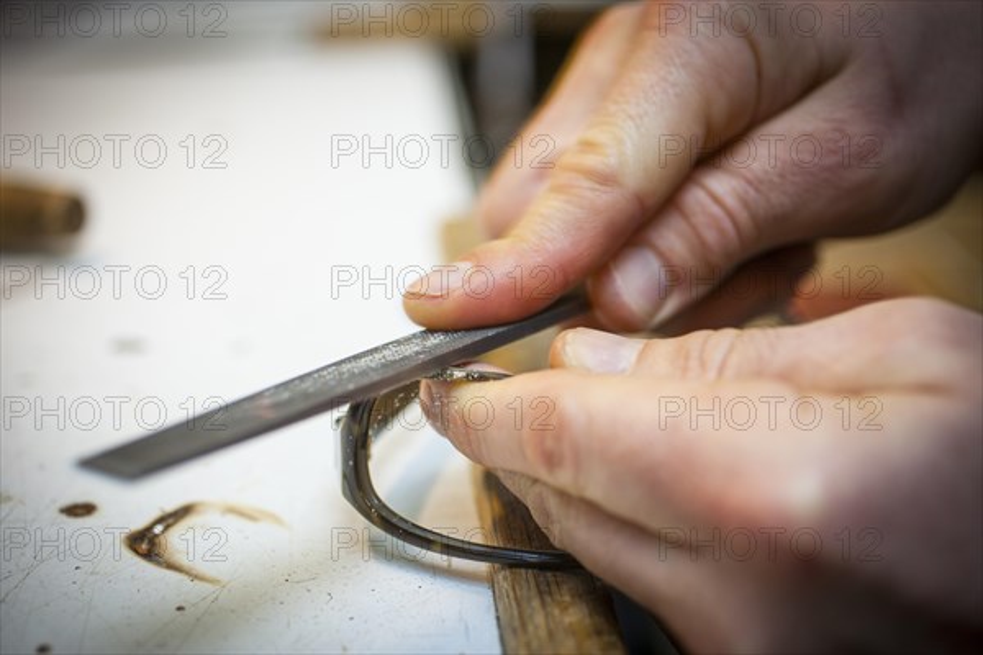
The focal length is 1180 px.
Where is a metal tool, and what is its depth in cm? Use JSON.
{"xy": [323, 390], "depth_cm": 23.6}
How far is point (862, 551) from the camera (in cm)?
21.2
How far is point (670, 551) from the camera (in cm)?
22.8
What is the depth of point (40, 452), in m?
0.292
